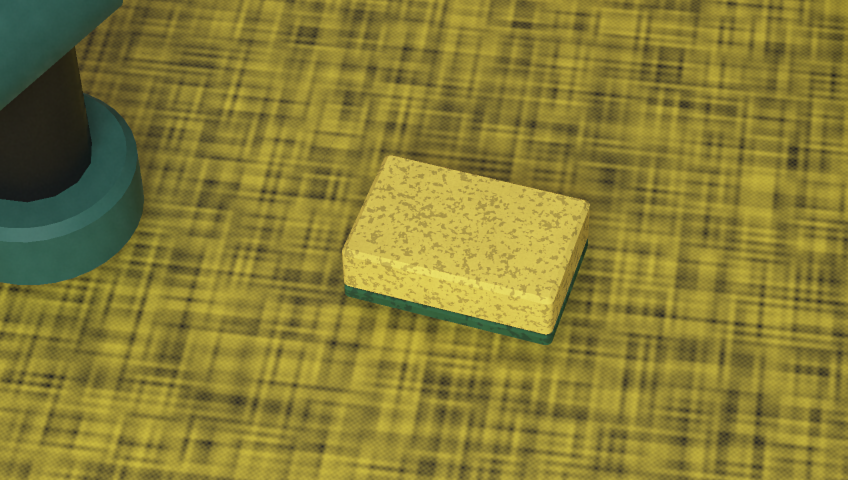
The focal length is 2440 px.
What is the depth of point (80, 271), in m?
0.999
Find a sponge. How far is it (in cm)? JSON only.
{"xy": [466, 249], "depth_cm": 97.3}
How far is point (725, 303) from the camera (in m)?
0.990
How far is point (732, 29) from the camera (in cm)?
109.2
